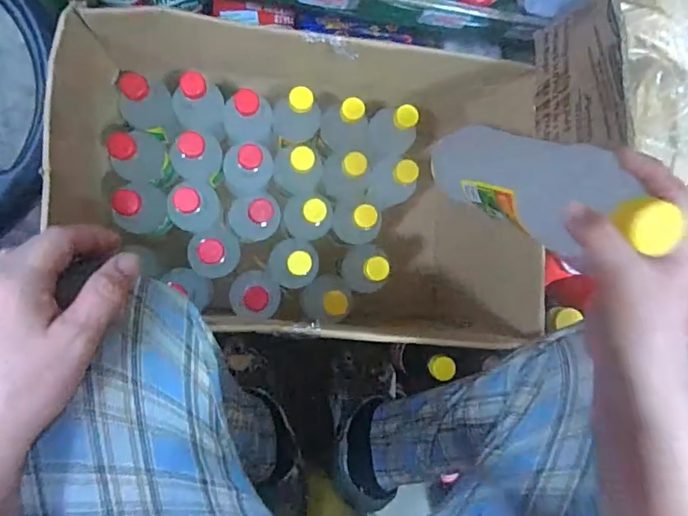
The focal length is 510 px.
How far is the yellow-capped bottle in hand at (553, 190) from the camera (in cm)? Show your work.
Opposite edges: (453, 132), (671, 252)
True size ~ 20.6 cm
Size in pixels = sqrt((671 - 453)**2 + (252 - 132)**2) = 249 px
Depth = focal length * true size / size in pixels = 510 * 20.6 / 249 = 42.2 cm
